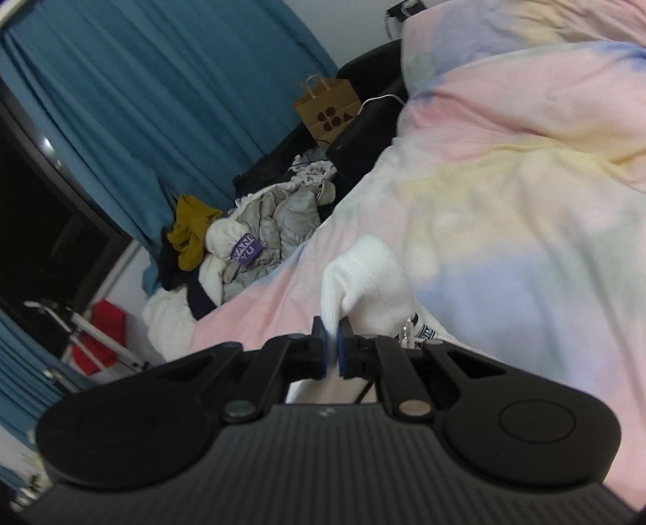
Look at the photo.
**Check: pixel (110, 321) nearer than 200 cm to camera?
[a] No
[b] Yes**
b

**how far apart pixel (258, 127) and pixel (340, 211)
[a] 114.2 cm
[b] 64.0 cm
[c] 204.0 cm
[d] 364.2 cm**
a

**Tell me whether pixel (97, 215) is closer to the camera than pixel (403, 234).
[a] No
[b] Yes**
a

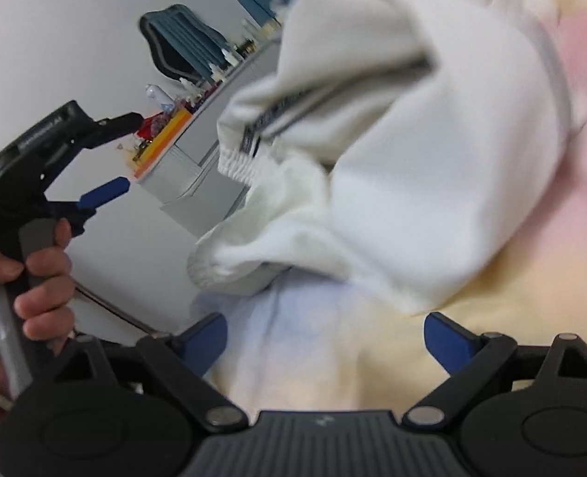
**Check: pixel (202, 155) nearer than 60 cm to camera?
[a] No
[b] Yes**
a

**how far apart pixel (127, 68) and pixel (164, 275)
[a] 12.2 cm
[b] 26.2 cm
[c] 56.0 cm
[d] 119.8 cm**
d

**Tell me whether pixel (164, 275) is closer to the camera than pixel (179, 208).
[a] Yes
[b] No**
b

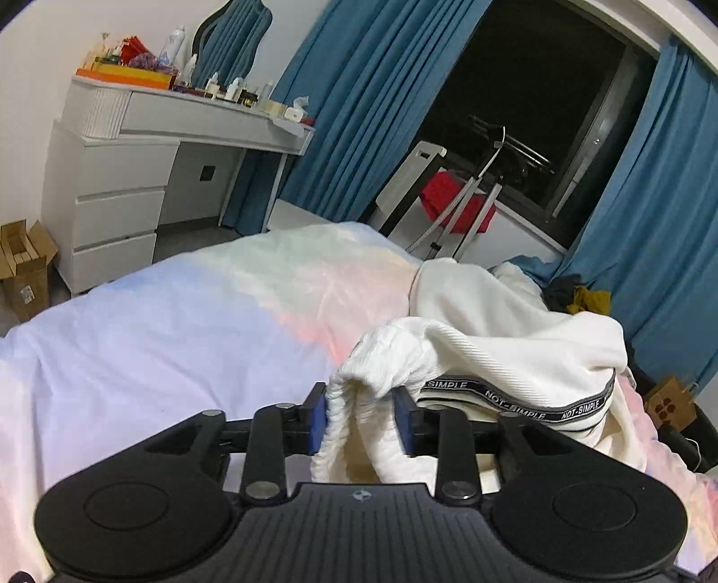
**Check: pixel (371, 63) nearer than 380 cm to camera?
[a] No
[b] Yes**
b

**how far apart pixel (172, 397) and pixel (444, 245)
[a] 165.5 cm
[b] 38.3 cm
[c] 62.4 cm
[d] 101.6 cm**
a

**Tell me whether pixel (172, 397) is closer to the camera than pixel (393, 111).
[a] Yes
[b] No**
a

